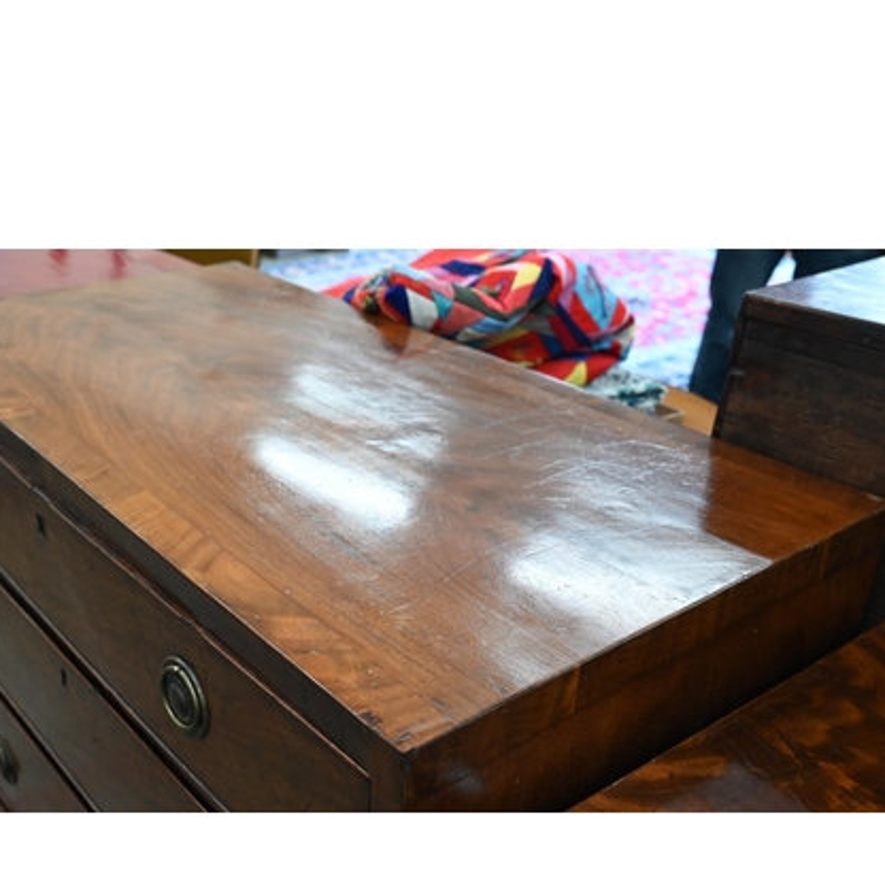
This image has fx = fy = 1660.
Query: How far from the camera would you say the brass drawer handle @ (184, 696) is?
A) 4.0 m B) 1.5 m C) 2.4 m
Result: B) 1.5 m
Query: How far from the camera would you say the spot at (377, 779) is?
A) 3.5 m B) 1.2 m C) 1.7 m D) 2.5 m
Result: B) 1.2 m
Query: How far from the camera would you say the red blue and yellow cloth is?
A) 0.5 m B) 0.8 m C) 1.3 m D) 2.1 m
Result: D) 2.1 m
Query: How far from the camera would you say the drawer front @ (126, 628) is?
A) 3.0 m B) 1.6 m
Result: B) 1.6 m
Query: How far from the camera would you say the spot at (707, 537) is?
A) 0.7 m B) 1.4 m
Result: B) 1.4 m
